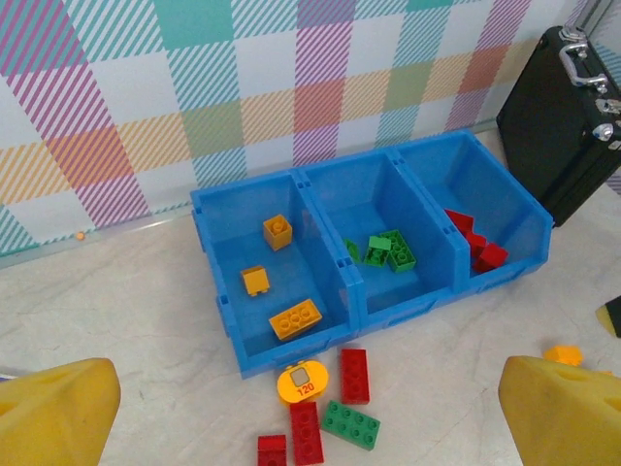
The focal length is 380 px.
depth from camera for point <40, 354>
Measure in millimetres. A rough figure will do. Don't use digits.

four hundred eighty-six millimetres

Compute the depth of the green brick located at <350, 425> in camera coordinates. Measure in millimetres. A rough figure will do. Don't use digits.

four hundred forty millimetres

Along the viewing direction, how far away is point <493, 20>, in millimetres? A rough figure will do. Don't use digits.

six hundred forty-seven millimetres

